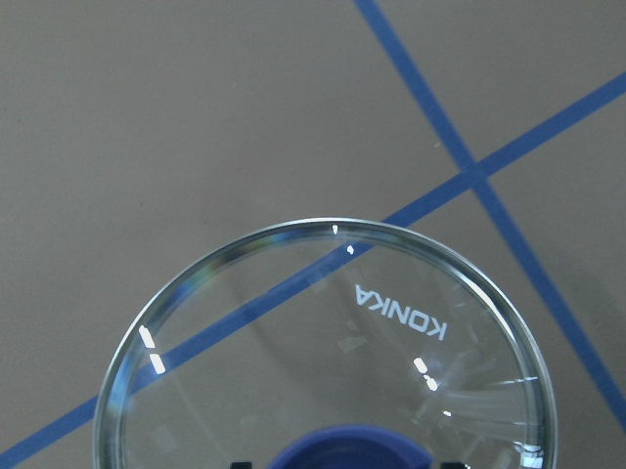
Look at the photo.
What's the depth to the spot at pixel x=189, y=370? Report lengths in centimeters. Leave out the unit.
24.0
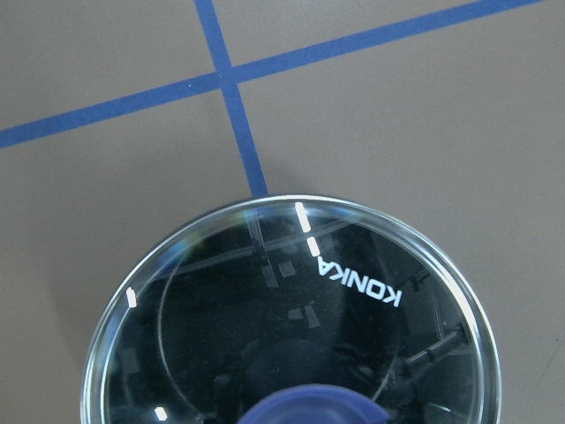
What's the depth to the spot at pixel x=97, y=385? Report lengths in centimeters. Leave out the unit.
20.5
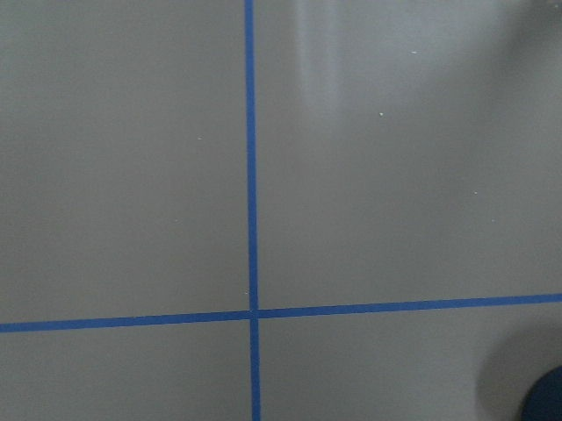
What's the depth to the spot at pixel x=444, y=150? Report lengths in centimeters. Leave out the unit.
49.0
